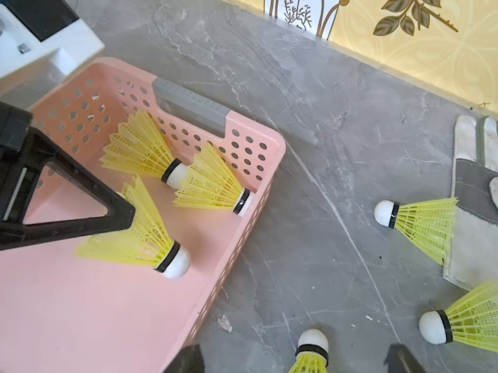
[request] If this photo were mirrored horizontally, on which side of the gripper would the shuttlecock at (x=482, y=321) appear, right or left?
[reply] left
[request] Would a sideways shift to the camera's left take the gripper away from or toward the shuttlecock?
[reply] away from
